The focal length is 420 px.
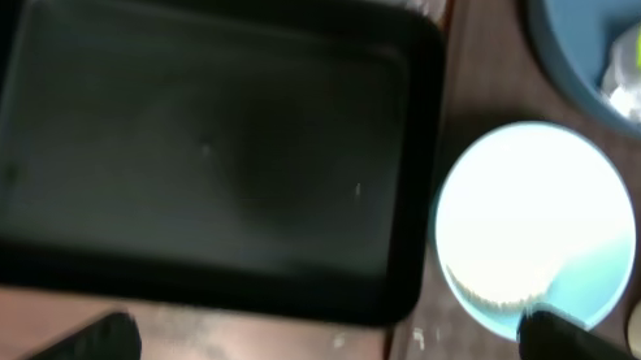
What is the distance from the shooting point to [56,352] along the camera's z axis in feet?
0.243

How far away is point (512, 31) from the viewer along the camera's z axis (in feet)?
0.963

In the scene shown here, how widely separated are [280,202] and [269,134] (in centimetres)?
4.4

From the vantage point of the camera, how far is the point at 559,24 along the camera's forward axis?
29.6cm

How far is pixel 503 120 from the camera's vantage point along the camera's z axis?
0.941 ft

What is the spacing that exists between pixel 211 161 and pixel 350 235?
9.9 cm

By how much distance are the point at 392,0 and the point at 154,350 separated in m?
0.269

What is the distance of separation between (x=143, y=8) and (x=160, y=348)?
0.697 feet

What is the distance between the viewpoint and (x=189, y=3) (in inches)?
10.39

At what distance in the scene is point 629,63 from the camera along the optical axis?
0.264 metres

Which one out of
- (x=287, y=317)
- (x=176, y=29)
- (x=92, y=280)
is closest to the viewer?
(x=287, y=317)

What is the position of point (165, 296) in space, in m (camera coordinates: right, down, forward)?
(-0.087, 0.066, 0.238)

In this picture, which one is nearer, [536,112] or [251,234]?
[251,234]

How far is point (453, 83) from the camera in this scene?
28.6 cm

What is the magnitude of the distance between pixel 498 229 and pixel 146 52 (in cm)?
25.3

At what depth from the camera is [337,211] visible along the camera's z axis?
27.0 centimetres

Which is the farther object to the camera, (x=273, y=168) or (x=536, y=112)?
(x=536, y=112)

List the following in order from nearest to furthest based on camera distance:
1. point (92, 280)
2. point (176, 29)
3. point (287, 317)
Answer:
point (287, 317)
point (92, 280)
point (176, 29)

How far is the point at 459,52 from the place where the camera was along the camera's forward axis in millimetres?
288

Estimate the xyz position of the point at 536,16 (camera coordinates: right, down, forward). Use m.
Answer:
(0.138, -0.104, 0.266)

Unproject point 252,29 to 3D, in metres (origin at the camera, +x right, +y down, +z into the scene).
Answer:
(-0.044, -0.098, 0.275)

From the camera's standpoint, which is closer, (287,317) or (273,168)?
(287,317)

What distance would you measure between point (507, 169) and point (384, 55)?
110 millimetres
